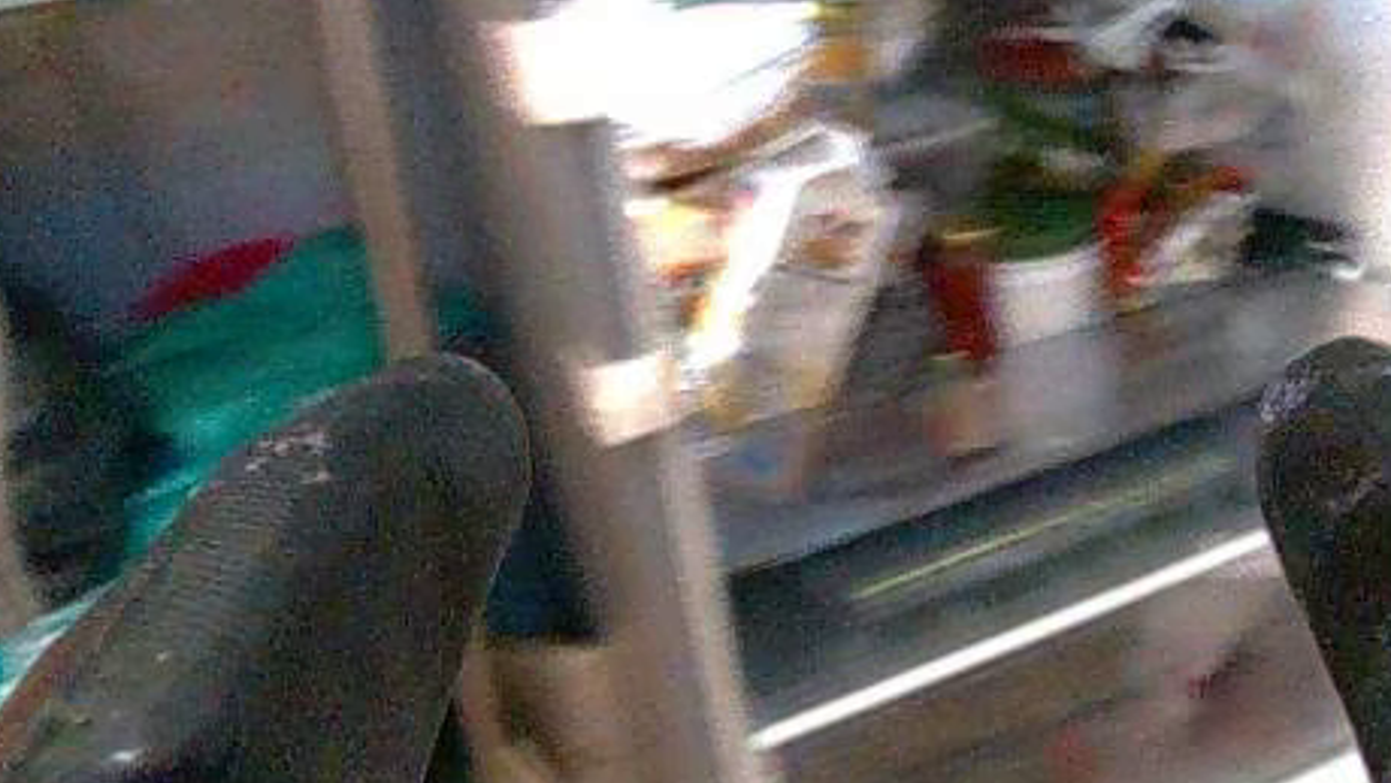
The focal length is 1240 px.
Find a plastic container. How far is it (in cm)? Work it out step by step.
Pixel: (1038, 297)
Edges: (993, 307), (1102, 281)
Apparent span = √((1102 - 993)² + (307 - 281)²) = 112 px
Actual span ≈ 7.2 cm
Depth = focal length · actual span / apparent span = 1240 · 7.2 / 112 = 79.7 cm
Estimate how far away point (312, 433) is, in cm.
7.7
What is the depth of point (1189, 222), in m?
0.776
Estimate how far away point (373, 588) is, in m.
0.075
